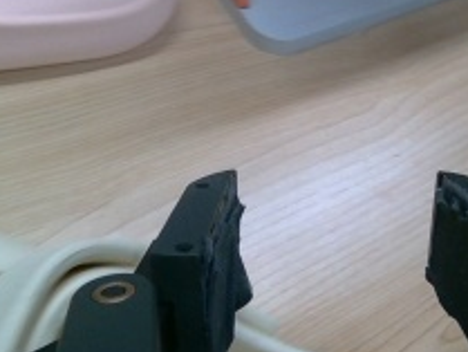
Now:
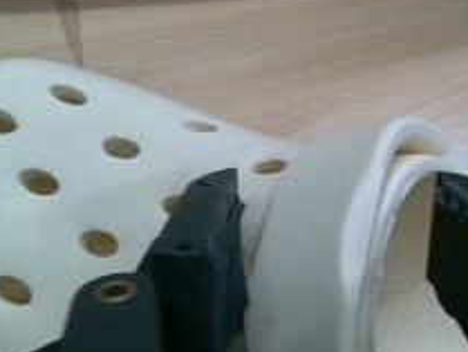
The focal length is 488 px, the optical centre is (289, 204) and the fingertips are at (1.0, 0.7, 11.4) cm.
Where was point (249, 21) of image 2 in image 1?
[67, 99]
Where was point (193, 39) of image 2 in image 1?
[8, 121]
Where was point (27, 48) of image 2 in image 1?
out of view
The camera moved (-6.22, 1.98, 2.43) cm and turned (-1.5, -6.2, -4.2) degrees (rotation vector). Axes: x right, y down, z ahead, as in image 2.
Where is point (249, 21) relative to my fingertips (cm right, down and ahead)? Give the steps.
Match in image 1: (67, 99)
Lens distortion: small
Corrected for the turn = (67, 99) rotated by (1.5, 6.2, 4.2) degrees = (135, 77)
Disparity in x = 135 − 249 = -114 px
Pixels from centre = 135 − 289 = -154 px
Depth = (focal length × move right − pixels from centre × move ahead) / disparity = (488 × (-6.22) − (-154) × 2.43) / (-114) = (-3035.36 − (-374.22)) / (-114) = -2661.14 / (-114) = 23.3 cm
Right of the camera = (x − centre x) × depth / focal length = (249 − 289) × 23.3 / 488 = -1.9 cm
Down from the camera = (y − centre y) × depth / focal length = (21 − 204) × 23.3 / 488 = -8.7 cm
Offset = (right, down, depth) − fingertips = (-1.9, -8.7, 23.3) − (1.0, 0.7, 11.4) = (-2.9, -9.4, 11.9) cm
If I closed now, would that point be between the fingertips? no
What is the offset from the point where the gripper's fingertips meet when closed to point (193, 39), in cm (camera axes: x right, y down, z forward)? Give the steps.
Match in image 1: (8, 121)
Lens distortion: small
Corrected for the turn = (8, 121) rotated by (1.5, 6.2, 4.2) degrees = (80, 95)
Disparity in x = 80 − 193 = -113 px
Pixels from centre = 80 − 289 = -209 px
Depth = (focal length × move right − pixels from centre × move ahead) / disparity = (488 × (-6.22) − (-209) × 2.43) / (-113) = (-3035.36 − (-507.87)) / (-113) = -2527.49 / (-113) = 22.4 cm
Right of the camera = (x − centre x) × depth / focal length = (193 − 289) × 22.4 / 488 = -4.4 cm
Down from the camera = (y − centre y) × depth / focal length = (39 − 204) × 22.4 / 488 = -7.6 cm
Offset = (right, down, depth) − fingertips = (-4.4, -7.6, 22.4) − (1.0, 0.7, 11.4) = (-5.4, -8.3, 11.0) cm
If I closed now, would that point be between the fingertips? no
